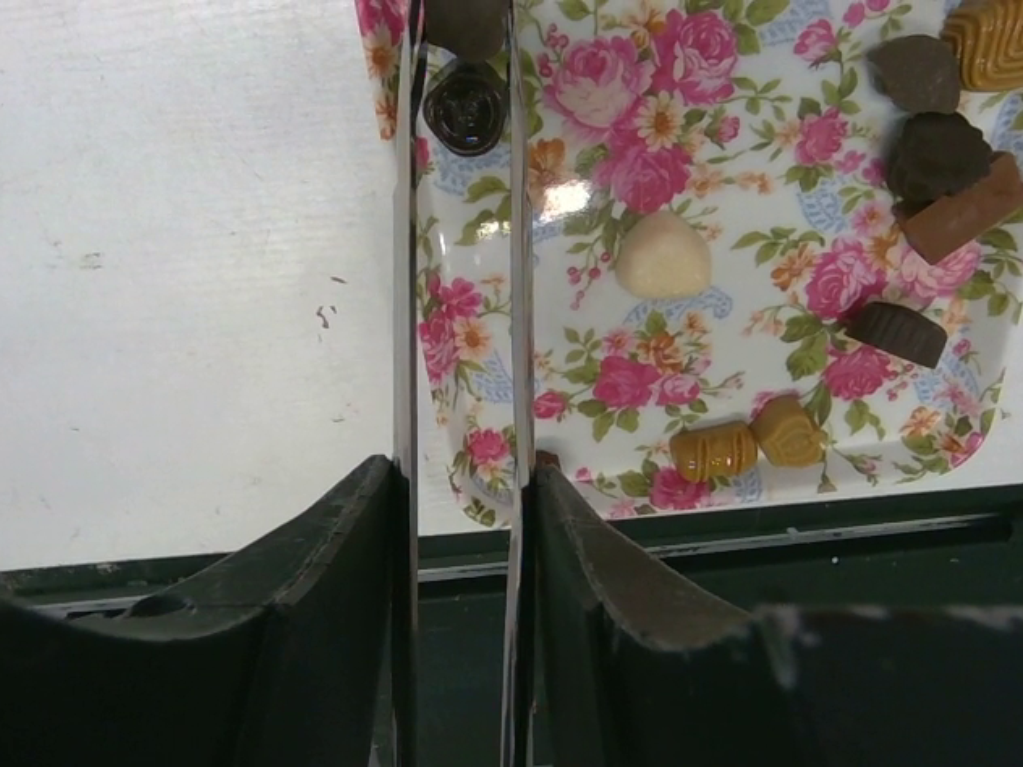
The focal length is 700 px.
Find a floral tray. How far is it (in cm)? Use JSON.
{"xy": [713, 117], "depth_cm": 22.6}
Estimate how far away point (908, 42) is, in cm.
20.9
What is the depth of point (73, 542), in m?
0.312
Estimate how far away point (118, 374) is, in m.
0.271
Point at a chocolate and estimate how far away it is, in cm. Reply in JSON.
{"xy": [913, 63], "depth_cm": 21.0}
